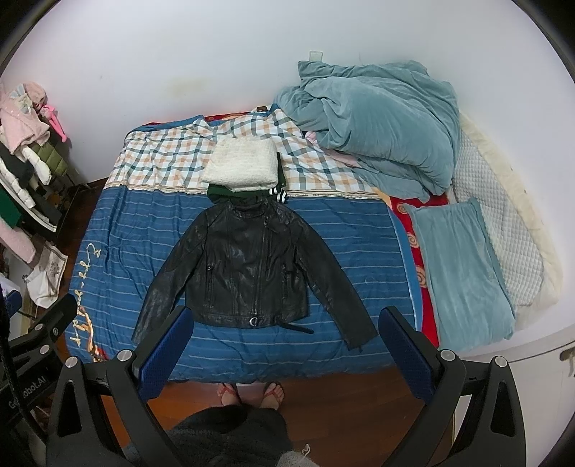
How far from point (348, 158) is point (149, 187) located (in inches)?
37.22

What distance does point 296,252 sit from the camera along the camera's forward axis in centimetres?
73.6

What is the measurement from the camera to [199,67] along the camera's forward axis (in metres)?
0.90

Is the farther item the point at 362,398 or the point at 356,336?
the point at 362,398

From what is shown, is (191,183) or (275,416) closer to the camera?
(275,416)

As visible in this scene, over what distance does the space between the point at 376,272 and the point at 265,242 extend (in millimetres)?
406

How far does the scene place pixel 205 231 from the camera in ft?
2.55

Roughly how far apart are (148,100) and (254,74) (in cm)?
70.5

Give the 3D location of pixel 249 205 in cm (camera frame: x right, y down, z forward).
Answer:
(-13.4, -14.8, 82.4)

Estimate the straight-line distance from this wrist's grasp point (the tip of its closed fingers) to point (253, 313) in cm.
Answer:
54.4

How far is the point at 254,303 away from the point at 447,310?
0.69 metres

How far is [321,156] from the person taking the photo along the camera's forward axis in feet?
3.14

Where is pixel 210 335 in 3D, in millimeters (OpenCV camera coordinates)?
(-223, 276, 602)

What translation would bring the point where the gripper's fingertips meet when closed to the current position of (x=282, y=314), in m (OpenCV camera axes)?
(-0.007, 0.173, 0.507)

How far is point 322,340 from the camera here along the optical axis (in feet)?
1.98

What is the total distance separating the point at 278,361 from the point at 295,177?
0.72 meters

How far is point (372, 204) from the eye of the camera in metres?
0.89

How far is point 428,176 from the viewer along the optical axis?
77.8cm

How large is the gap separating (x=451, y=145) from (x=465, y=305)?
70.9 centimetres

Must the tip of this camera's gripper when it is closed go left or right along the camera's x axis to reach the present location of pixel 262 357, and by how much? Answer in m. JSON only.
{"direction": "left", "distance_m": 0.065}

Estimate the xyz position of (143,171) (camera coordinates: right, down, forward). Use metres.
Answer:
(-0.739, -0.382, 0.939)

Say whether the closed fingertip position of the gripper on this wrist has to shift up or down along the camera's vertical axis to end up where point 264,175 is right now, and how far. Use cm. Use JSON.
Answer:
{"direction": "up", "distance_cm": 29.0}

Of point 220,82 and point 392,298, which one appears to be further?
point 220,82

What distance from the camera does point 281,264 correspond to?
72.3cm

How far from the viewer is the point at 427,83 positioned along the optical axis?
27.53 inches
